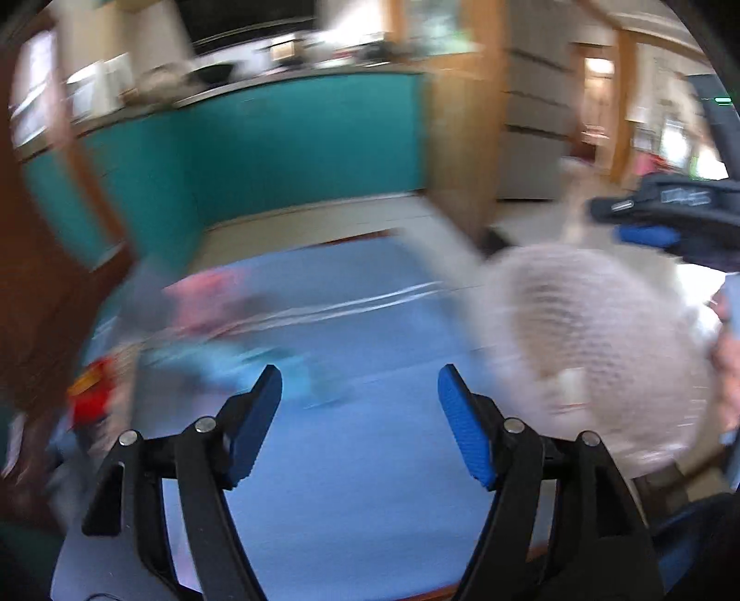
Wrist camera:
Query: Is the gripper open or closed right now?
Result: It's open.
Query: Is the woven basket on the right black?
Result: No, the basket on the right is white or off-white.
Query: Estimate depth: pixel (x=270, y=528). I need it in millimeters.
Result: Around 132 millimetres.
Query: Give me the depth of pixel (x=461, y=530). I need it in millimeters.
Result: Around 121 millimetres.
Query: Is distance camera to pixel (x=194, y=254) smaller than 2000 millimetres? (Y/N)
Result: Y
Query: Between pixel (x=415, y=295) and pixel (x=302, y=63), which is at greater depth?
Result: It's pixel (x=302, y=63).
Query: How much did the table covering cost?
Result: The photo can't show that.
